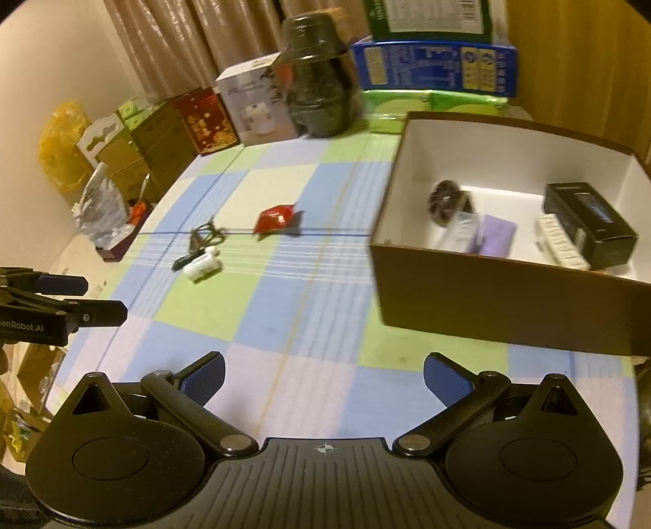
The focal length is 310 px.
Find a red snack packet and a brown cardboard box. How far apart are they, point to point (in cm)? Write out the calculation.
Red snack packet: pixel (276, 217), depth ≈ 41.2 cm
Brown cardboard box: pixel (523, 300), depth ≈ 19.9 cm
Offset in the image plane ≈ 24.2 cm
Depth offset = 41.2 - 19.9 = 21.3 cm
Total distance = sqrt(offset in the image plane^2 + depth offset^2) = sqrt(24.2^2 + 21.3^2) = 32.2 cm
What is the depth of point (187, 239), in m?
0.480
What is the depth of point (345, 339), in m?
0.304
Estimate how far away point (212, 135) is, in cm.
61.5
